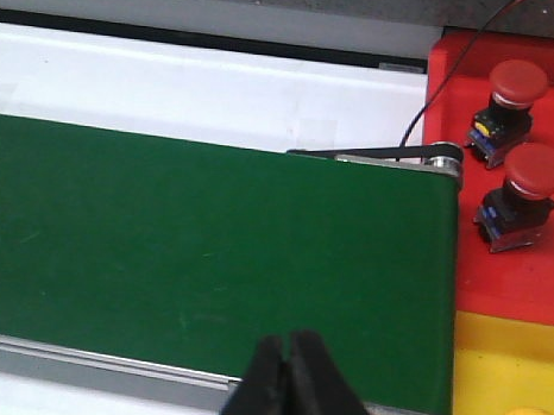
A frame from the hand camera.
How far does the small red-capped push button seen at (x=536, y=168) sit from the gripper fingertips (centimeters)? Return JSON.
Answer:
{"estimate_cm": 28.8}
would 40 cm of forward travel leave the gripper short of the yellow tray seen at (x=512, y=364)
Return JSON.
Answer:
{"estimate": false}
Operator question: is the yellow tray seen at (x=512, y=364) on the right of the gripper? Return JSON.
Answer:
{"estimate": true}
